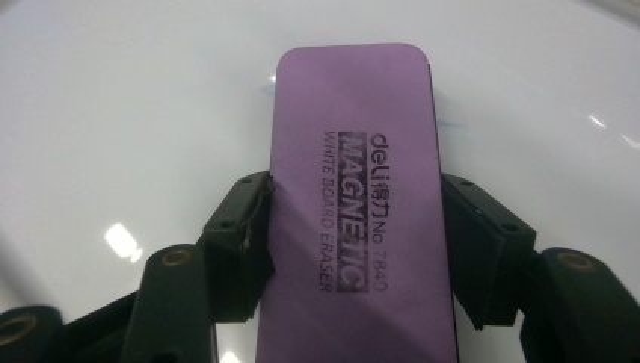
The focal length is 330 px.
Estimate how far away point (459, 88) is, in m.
0.13
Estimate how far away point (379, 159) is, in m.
0.09
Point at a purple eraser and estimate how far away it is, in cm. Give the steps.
Pixel: (356, 306)
Edge pixels: (272, 203), (441, 203)
Span in the image = 441 - 272 = 169 px
Physical span: about 4.3 cm
Distance = focal length * physical span / span in the image = 330 * 4.3 / 169 = 8.4 cm
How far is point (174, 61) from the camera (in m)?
0.15
